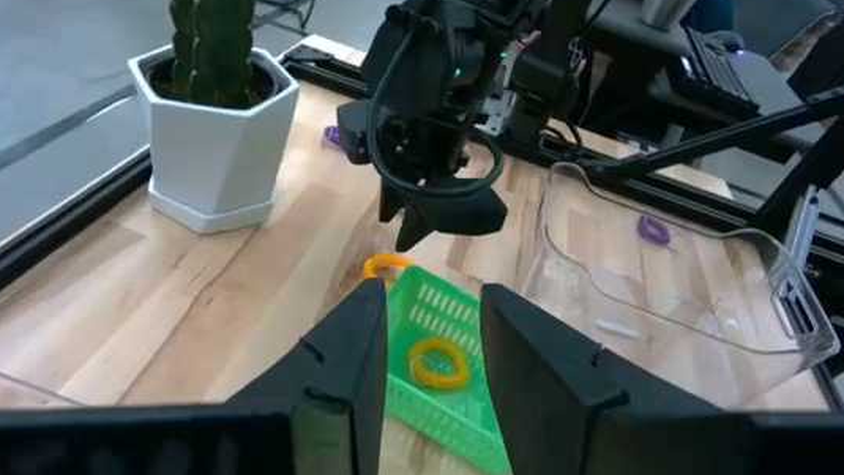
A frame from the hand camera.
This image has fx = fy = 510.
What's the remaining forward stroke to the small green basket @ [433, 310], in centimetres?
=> Roughly 30.6 centimetres ahead of the tips.
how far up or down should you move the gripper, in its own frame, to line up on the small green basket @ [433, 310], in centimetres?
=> The gripper should go 18.0 centimetres down.
